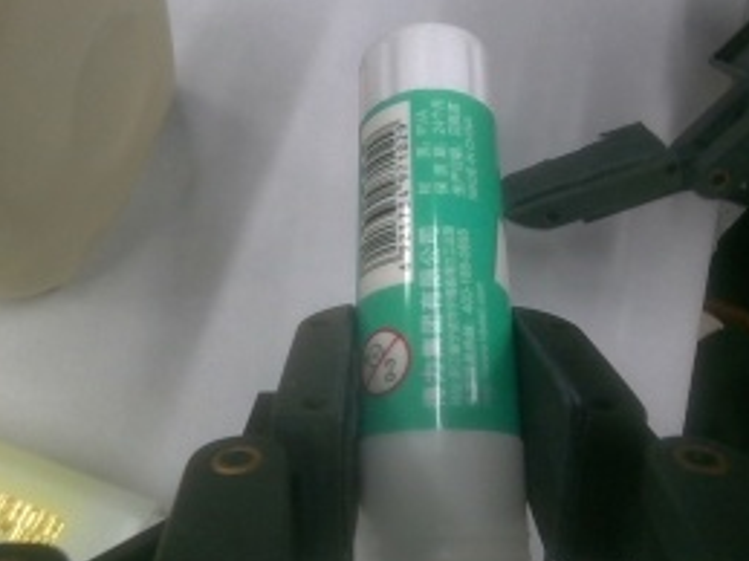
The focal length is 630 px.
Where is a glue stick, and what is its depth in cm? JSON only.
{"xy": [443, 559], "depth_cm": 7.2}
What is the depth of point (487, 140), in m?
0.09
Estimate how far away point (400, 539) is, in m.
0.07
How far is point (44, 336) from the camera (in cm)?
15.0
